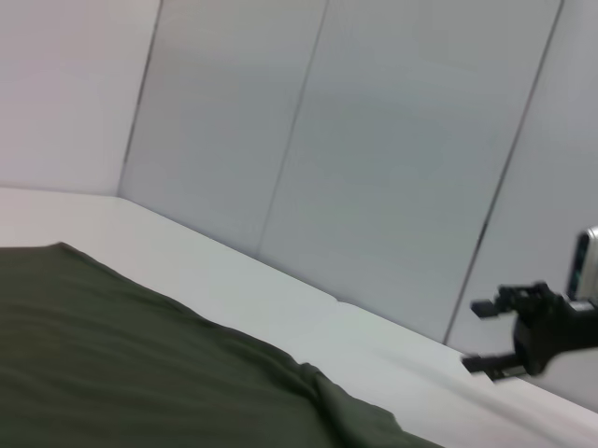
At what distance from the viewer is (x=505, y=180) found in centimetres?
84.3

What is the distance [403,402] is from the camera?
0.624 m

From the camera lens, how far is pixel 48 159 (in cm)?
106.3

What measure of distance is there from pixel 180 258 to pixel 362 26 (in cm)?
48.6

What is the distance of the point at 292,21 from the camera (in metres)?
1.016

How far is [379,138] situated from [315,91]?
0.150 meters

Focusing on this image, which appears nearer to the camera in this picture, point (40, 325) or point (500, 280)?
point (40, 325)

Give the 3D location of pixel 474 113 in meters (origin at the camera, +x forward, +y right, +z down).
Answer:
(0.863, 0.273, -0.173)

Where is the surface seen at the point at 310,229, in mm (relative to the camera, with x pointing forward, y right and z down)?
(1009, 32, 2)

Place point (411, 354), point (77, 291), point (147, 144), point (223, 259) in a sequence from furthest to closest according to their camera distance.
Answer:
point (147, 144)
point (223, 259)
point (411, 354)
point (77, 291)

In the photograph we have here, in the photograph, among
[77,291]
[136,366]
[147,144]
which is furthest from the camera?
[147,144]

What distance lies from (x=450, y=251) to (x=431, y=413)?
0.327 m

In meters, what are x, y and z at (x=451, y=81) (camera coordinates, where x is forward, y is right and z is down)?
(0.880, 0.244, -0.225)

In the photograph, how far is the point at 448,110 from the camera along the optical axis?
0.882 metres

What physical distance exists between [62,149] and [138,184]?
173 millimetres

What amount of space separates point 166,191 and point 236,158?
184mm

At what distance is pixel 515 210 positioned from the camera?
83.5 centimetres

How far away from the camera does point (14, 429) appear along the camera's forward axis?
15.24 inches

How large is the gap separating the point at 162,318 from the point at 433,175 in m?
0.483

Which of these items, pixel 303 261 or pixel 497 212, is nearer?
pixel 497 212

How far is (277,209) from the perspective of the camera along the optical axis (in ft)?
3.423

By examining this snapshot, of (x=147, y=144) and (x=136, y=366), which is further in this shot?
(x=147, y=144)

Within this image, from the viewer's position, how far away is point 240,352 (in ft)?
2.014
